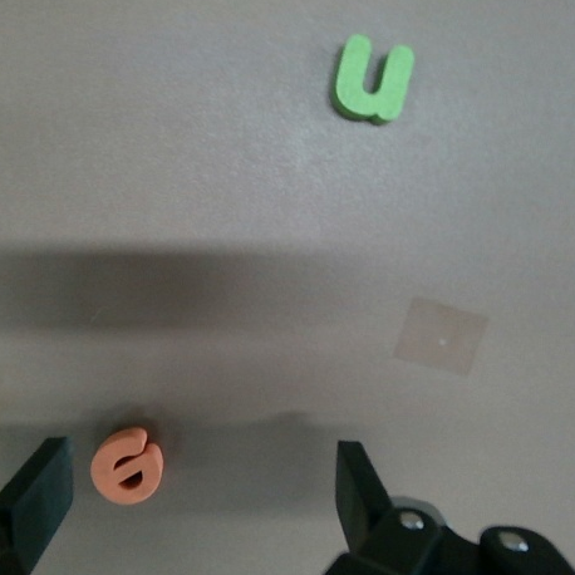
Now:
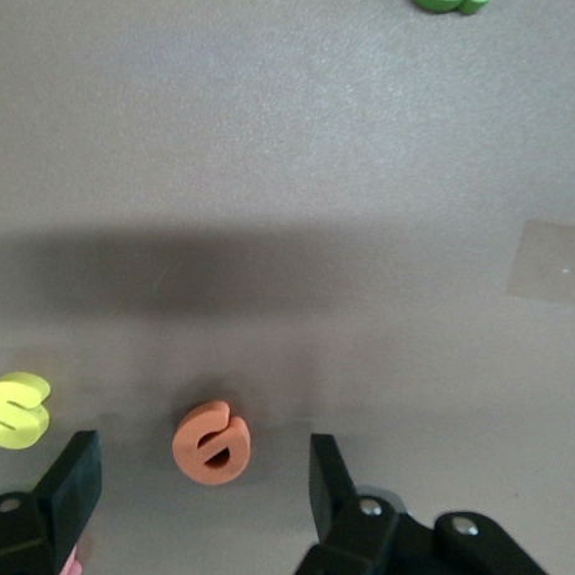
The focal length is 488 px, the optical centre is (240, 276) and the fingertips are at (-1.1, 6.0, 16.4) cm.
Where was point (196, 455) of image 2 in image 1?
[112, 476]
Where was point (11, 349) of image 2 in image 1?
out of view
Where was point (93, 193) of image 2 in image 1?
[44, 232]
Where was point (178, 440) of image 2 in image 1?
[97, 461]
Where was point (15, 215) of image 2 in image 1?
out of view
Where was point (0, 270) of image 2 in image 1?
out of view
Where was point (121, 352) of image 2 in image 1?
[53, 374]
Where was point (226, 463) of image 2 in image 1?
[138, 485]
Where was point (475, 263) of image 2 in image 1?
[370, 328]
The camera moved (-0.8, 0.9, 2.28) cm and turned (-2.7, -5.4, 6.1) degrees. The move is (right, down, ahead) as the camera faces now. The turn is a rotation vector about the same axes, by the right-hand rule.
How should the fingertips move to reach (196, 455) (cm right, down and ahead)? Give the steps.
Match in image 1: (112, 476)
Lens distortion: small, but the parallax is too slight for a reliable depth
Depth ~ 16.0 cm
Right of the camera = (x - centre x) * depth / focal length = (196 - 240) * 16.0 / 488 = -1.4 cm
Down from the camera = (y - centre y) * depth / focal length = (455 - 276) * 16.0 / 488 = 5.9 cm
Offset = (right, down, depth) - fingertips = (-1.4, 5.9, 16.0) - (-1.1, 6.0, 16.4) = (-0.3, -0.1, -0.4) cm
Is that point where the fingertips would close? yes
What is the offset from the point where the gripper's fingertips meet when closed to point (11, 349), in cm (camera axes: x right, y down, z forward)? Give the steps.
Match in image 1: out of view, so can't triangulate
Depth ~ 16.5 cm
Right of the camera = (x - centre x) * depth / focal length = (11 - 240) * 16.5 / 488 = -7.7 cm
Down from the camera = (y - centre y) * depth / focal length = (349 - 276) * 16.5 / 488 = 2.5 cm
Offset = (right, down, depth) - fingertips = (-7.7, 2.5, 16.5) - (-1.1, 6.0, 16.4) = (-6.6, -3.5, 0.1) cm
Is that point where the fingertips would close? no
